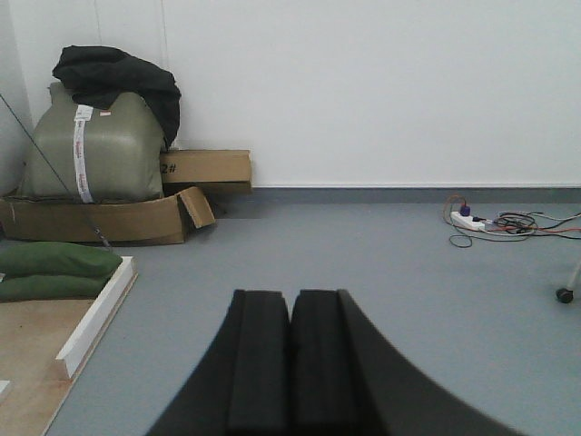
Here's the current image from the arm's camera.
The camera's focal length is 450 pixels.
<question>What distance is the point at [505, 255] from the camera at in metres? Reply in plain English.</question>
<answer>Looks like 2.12 meters.</answer>
<question>Is the point at [45, 127] nearer the camera than the point at [481, 329], or is it the reverse? Reply in plain English.</question>
<answer>Should be the point at [481, 329].</answer>
<question>Tell me which of the point at [384, 139] and the point at [408, 388] sits nearer to the lens. Reply in plain English.</question>
<answer>The point at [408, 388] is nearer.</answer>
<question>please estimate depth for the point at [252, 22]
Measure in metres. Reply in plain English.</question>
<answer>Close to 2.37 meters.</answer>
<question>What's the camera's distance to the point at [334, 148] in metres? Reply in plain English.</question>
<answer>Approximately 2.62 meters.</answer>
